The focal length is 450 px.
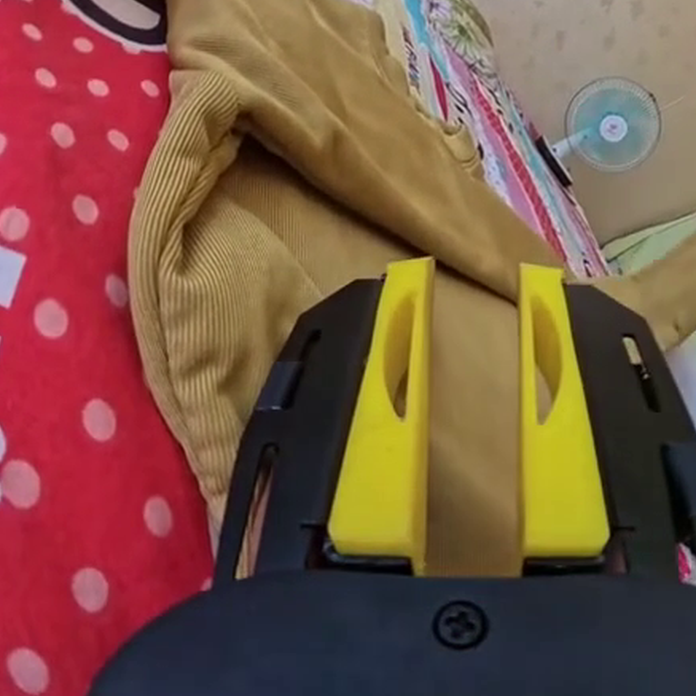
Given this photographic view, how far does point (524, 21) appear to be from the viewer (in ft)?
4.353

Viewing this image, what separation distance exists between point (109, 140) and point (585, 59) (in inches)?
79.20

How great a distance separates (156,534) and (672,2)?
7.209ft

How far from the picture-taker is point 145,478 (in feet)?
0.320

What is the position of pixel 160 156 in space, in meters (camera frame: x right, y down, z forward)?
(-0.056, -0.050, 0.117)

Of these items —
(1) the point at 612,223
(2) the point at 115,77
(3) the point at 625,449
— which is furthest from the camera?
(1) the point at 612,223

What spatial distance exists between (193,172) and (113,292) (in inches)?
1.58

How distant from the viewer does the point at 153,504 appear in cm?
9.7

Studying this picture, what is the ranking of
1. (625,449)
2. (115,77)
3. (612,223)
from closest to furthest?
(625,449) → (115,77) → (612,223)

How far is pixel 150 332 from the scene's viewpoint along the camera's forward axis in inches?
4.22

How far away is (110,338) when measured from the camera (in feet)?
0.341

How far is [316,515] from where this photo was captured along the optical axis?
0.242ft

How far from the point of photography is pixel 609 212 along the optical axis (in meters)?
2.183

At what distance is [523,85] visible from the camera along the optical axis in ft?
5.143

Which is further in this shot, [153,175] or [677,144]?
[677,144]

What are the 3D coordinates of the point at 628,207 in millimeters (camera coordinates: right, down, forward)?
(1592, -792, 2143)

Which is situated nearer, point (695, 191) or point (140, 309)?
point (140, 309)

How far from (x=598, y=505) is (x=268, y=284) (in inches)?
4.26

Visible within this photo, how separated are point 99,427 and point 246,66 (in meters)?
0.132

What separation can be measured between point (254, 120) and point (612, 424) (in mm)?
141

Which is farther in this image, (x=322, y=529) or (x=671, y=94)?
(x=671, y=94)

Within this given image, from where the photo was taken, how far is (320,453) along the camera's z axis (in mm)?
82

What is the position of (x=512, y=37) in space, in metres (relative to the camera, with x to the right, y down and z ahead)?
(0.579, -1.208, 1.389)
